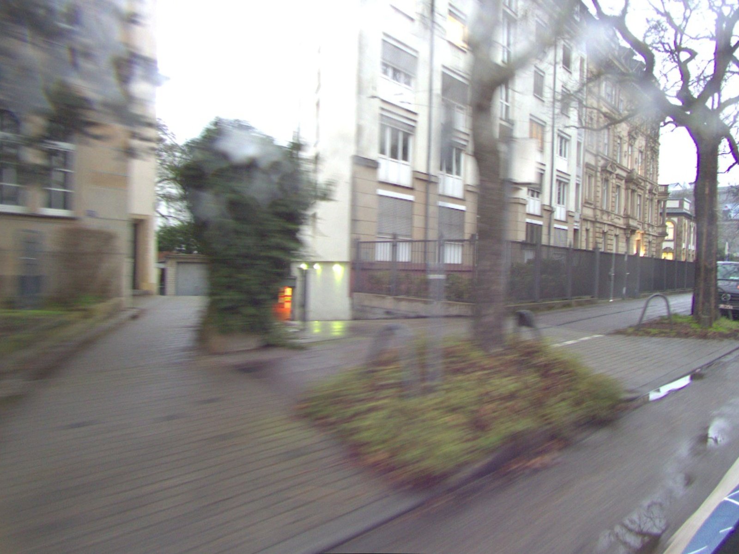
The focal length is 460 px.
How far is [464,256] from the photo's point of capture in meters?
21.3

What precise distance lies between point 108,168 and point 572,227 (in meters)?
27.2

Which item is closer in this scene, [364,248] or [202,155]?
[202,155]

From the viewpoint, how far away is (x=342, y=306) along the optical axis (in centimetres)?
1798

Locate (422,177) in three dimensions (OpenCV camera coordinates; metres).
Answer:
(2.20, -3.97, 18.93)

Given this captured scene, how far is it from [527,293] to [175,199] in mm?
10538

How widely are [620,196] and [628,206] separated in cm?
133

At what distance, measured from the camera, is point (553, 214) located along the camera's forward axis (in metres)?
27.7

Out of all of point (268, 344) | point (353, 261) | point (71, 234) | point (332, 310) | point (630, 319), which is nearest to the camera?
point (268, 344)

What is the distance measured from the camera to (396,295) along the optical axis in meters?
14.7

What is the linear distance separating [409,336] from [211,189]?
437 centimetres

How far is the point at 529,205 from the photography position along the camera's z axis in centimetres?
2608

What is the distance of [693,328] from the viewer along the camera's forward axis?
10631mm

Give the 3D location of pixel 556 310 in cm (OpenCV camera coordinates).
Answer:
(561, 98, 1373)

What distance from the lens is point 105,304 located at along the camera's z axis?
9.57m

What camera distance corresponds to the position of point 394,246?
48.9ft

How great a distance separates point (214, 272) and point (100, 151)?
6593mm

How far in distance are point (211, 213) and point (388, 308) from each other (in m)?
9.59

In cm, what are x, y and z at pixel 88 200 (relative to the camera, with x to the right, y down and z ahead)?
(-645, -169, 1055)

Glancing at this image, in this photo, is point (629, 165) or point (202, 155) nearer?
point (202, 155)

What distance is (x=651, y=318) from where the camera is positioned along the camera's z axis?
491 inches

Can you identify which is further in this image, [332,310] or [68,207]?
[332,310]

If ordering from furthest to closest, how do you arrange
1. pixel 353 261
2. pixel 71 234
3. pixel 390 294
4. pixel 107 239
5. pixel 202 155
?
pixel 353 261 → pixel 390 294 → pixel 107 239 → pixel 71 234 → pixel 202 155
